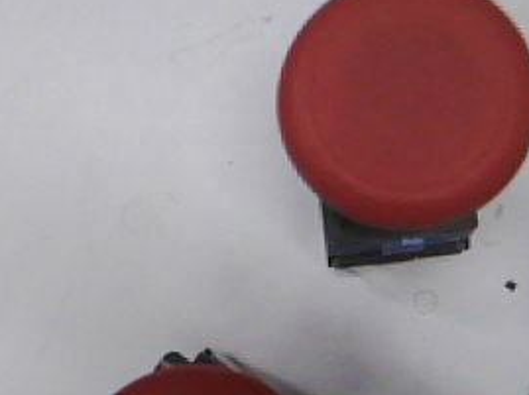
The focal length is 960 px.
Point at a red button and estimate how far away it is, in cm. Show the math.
Pixel: (408, 87)
Endpoints: (317, 193), (499, 11)
Apparent size = sqrt((499 - 317)**2 + (193 - 11)**2) = 257 px
Physical size ~ 3.8 cm
Distance from the camera = focal length * physical size / apparent size = 960 * 3.8 / 257 = 14.2 cm
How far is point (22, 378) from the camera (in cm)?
21.7
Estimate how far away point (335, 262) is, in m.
0.198
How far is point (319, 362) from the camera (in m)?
0.213
